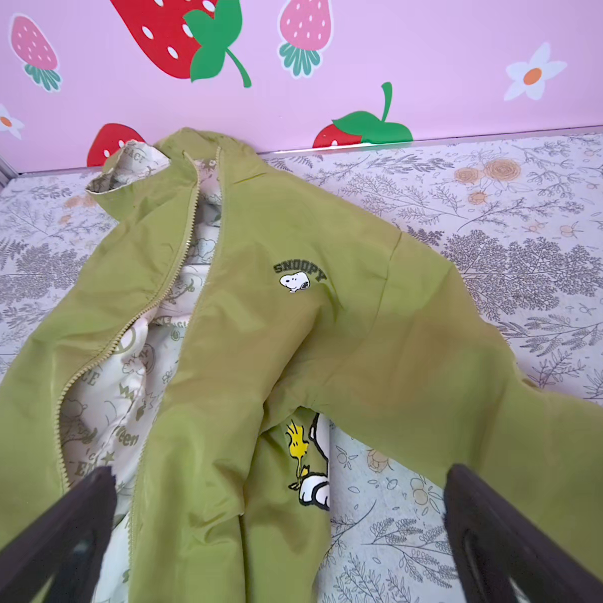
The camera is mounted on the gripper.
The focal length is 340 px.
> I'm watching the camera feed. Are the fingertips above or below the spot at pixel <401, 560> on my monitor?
Above.
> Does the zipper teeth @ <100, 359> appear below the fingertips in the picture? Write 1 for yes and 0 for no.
0.
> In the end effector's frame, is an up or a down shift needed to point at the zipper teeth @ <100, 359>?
Down.
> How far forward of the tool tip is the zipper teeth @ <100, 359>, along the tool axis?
Approximately 7.7 inches.
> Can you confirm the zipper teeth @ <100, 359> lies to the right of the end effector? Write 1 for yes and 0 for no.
0
